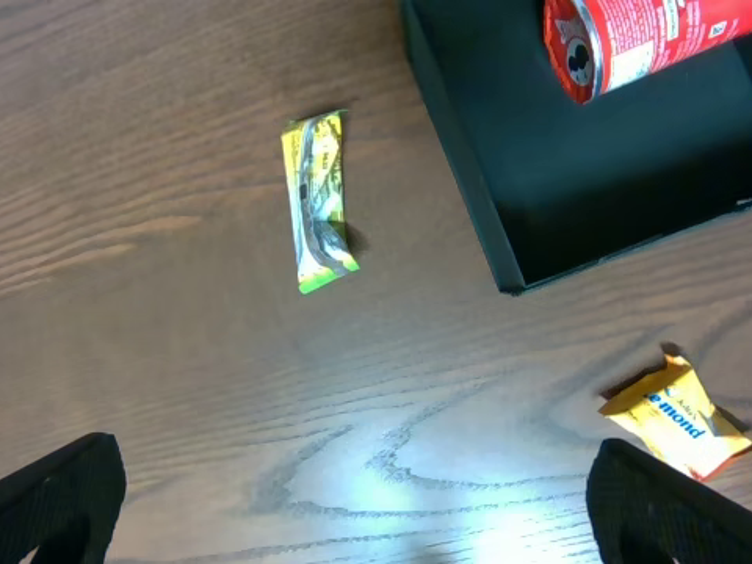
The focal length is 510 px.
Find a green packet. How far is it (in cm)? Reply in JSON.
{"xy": [310, 138], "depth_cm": 34.3}
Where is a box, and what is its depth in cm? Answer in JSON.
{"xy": [596, 177], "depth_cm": 34.0}
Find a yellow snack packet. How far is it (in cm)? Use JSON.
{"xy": [663, 408], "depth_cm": 31.0}
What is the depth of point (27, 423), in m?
0.42
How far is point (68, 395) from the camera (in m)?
0.41
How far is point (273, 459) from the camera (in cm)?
37.9
